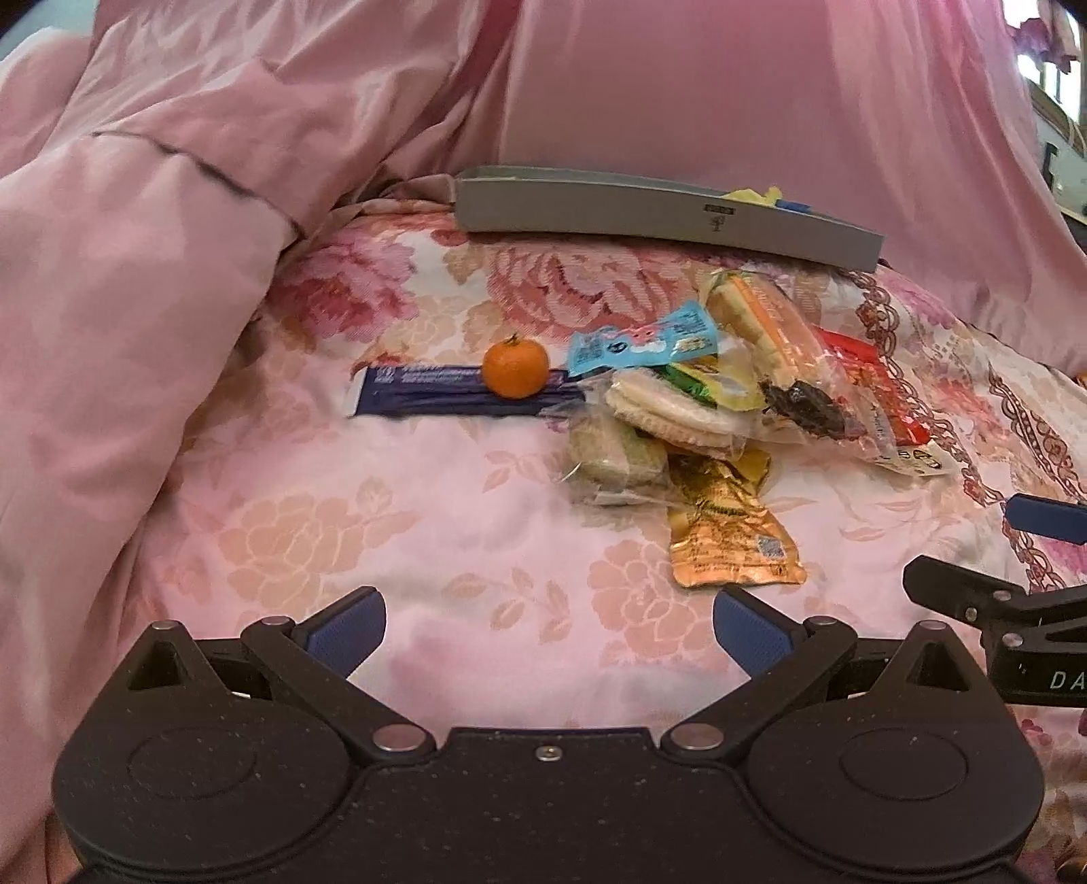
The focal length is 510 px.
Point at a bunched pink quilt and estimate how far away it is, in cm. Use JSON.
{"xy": [135, 273], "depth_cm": 16.0}
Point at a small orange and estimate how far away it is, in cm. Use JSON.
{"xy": [514, 367], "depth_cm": 26.0}
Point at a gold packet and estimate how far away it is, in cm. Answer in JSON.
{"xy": [734, 537], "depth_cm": 21.4}
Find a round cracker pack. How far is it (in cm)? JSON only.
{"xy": [680, 412], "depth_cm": 23.2}
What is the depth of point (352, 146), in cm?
29.9
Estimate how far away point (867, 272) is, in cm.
34.8
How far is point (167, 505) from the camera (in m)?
0.185
